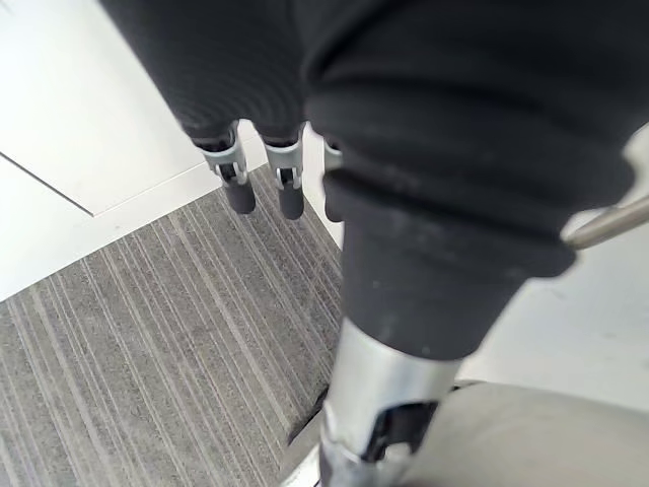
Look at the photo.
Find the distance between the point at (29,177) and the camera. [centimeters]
43.7 centimeters

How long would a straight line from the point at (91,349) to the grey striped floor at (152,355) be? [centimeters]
11.6 centimeters

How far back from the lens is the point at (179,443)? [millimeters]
543 millimeters

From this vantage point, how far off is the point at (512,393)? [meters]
0.154 meters

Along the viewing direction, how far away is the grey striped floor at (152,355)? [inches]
22.7 inches

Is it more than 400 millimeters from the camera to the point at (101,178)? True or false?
true

